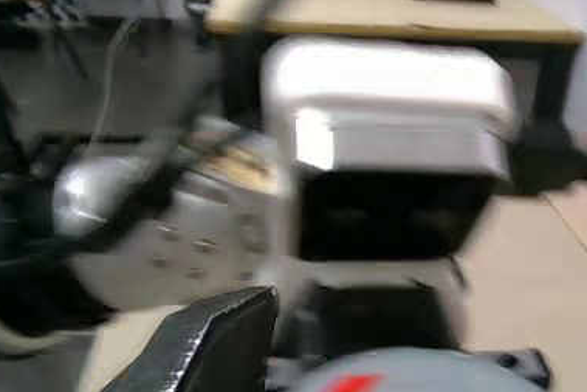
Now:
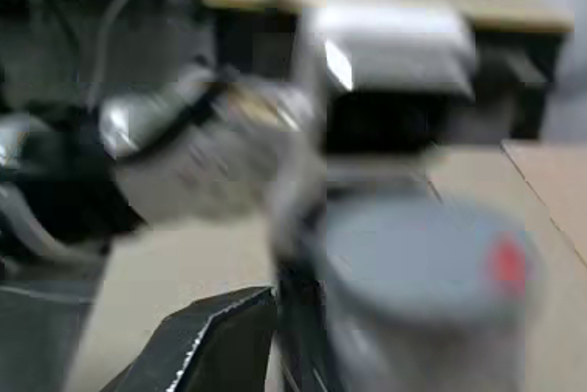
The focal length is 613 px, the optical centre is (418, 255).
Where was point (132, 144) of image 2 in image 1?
[95, 219]
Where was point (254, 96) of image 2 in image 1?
[239, 153]
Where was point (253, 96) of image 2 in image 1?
[237, 154]
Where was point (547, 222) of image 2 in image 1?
[576, 253]
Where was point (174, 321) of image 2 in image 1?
on the gripper
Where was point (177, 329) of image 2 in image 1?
on the gripper
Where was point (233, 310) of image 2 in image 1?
on the gripper
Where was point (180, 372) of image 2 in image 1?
on the gripper
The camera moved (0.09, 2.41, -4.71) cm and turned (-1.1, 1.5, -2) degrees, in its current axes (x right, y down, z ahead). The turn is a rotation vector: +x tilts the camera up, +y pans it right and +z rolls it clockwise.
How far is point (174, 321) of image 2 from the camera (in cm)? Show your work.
Same point in image 1: it moves with the camera, so can't triangulate
Depth by eye ≈ 7.7 cm
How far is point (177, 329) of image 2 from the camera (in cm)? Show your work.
Same point in image 1: it moves with the camera, so can't triangulate
Depth by eye ≈ 7.6 cm
